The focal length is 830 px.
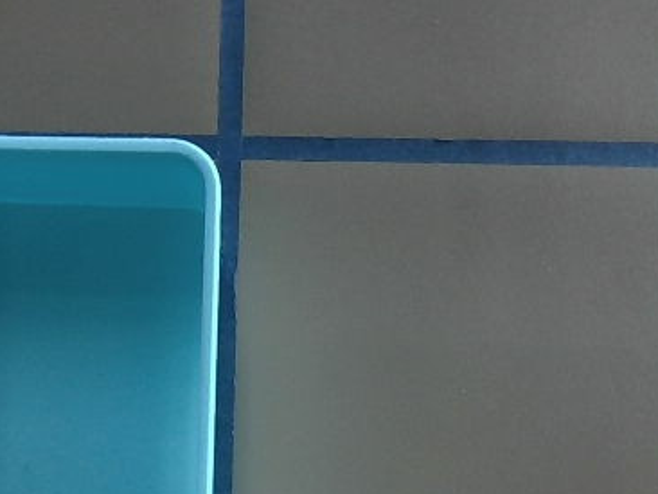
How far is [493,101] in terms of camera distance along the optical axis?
1.198 feet

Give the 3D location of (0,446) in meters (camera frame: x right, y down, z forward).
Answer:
(-0.140, 0.085, 0.342)

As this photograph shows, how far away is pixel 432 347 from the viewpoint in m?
0.357

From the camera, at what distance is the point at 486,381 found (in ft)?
1.173

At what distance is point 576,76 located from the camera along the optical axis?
367mm

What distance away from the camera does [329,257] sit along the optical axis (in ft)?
1.173

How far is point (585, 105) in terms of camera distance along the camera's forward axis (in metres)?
0.367

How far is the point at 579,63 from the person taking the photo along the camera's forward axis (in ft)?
1.207

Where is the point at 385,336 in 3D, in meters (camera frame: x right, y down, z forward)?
(0.024, 0.039, 0.357)

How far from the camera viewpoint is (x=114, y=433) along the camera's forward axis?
34.5 centimetres

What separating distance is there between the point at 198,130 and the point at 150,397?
11.7 cm

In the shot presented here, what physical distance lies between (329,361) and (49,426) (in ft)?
0.404

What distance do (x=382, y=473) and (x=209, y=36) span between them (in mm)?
201

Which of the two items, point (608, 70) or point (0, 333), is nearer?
point (0, 333)

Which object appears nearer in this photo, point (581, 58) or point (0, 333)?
point (0, 333)

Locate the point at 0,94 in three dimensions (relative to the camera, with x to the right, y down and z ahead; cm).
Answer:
(-14.0, -6.5, 35.5)

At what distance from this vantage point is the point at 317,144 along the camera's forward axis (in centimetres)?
36.1

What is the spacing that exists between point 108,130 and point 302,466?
0.167 m

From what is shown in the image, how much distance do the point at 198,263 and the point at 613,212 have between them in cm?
17.8

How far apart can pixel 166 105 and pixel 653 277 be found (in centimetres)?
22.1
